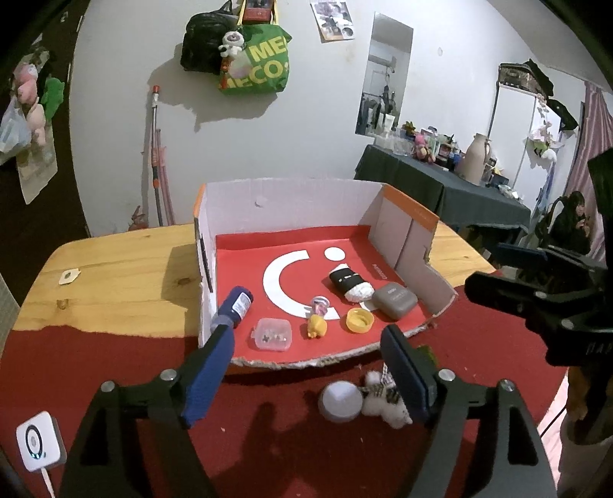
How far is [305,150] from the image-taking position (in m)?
1.218

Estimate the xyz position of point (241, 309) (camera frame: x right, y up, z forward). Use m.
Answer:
(-0.066, -0.044, 0.228)

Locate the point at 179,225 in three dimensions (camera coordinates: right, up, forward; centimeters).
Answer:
(-24.2, 7.7, 39.5)

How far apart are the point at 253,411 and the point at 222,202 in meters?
0.253

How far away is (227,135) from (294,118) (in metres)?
0.371

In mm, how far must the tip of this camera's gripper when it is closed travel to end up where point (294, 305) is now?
142

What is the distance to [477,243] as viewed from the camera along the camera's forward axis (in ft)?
5.264

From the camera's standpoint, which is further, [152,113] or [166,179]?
[166,179]

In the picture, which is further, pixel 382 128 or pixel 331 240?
pixel 382 128

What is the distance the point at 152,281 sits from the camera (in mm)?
276

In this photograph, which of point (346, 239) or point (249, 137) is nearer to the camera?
point (346, 239)

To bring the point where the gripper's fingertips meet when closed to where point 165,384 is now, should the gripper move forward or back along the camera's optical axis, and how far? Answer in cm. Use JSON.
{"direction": "back", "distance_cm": 6.8}

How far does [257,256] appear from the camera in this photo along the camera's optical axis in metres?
0.335

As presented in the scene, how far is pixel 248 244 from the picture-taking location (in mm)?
341

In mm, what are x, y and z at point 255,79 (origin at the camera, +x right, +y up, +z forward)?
(-229, 825, 781)

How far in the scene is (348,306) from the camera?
10.99 inches

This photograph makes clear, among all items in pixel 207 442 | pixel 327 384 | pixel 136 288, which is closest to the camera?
pixel 207 442

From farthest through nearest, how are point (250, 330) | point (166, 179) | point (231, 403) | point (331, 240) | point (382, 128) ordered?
point (382, 128) → point (166, 179) → point (331, 240) → point (250, 330) → point (231, 403)

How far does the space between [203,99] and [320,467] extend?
52.95 inches

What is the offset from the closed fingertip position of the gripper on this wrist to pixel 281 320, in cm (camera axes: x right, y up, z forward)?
(-2.5, -2.0, 9.8)

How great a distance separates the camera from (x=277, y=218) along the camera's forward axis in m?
0.338

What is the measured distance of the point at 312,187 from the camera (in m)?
0.327

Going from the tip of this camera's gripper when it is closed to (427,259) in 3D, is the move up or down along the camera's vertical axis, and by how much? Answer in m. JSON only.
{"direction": "up", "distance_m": 0.043}

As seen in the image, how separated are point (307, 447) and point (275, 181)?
31.0 centimetres

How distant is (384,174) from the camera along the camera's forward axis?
115.7 centimetres

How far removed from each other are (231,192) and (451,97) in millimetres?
1766

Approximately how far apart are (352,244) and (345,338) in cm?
18.8
